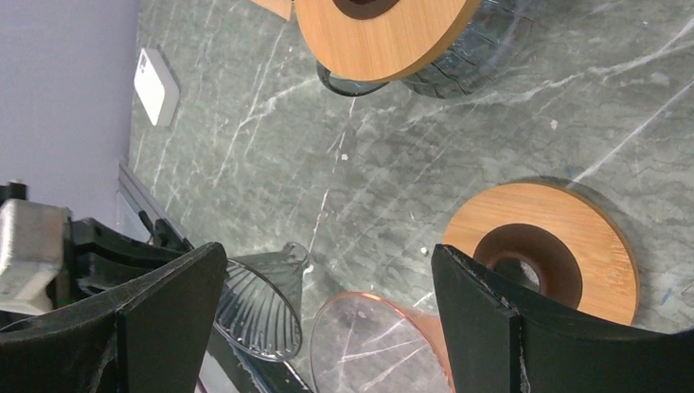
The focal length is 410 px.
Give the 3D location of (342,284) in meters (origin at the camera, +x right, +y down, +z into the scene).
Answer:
(-0.005, 0.084, 0.393)

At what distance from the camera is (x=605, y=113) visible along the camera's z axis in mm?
230

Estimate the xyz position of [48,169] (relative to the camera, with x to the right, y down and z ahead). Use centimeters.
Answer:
(-51.7, -4.6, 70.2)

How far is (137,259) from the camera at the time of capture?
29.8cm

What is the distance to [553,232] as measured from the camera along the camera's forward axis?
24.3cm

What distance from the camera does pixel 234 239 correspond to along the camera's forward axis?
1.720 ft

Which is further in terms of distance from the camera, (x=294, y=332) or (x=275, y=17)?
(x=275, y=17)

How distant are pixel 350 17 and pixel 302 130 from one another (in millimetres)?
207

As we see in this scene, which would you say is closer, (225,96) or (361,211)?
(361,211)

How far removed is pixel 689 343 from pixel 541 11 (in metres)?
0.255

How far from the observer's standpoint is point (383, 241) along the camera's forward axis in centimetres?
35.2

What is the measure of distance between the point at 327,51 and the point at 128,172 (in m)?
0.676

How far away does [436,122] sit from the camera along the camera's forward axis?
1.000 feet

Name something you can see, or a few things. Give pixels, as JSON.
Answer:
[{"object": "clear dripper", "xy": [262, 302]}]

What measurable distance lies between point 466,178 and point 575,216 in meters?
0.078

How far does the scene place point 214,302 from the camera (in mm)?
137

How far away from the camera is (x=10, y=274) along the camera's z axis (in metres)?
0.200

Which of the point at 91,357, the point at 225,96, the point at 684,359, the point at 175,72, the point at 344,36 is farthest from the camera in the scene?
the point at 175,72
